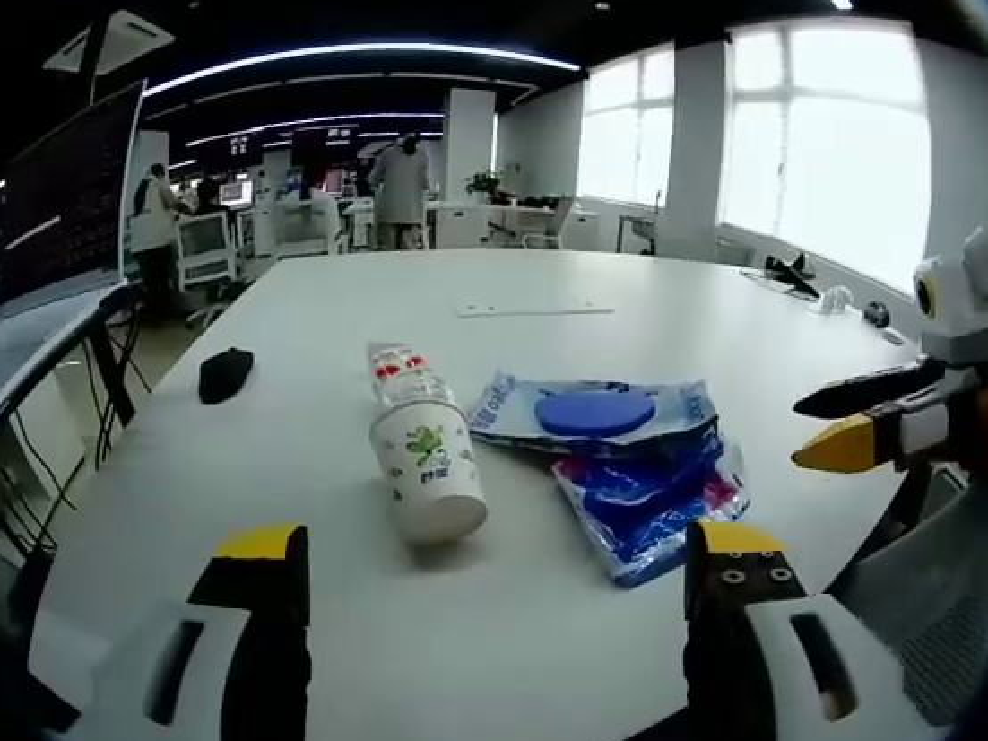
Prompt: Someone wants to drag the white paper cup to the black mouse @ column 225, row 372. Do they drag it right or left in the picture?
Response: left

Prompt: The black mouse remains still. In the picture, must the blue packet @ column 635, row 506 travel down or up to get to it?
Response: up

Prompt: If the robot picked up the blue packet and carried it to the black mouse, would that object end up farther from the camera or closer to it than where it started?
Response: farther

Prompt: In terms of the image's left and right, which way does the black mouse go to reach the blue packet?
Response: right

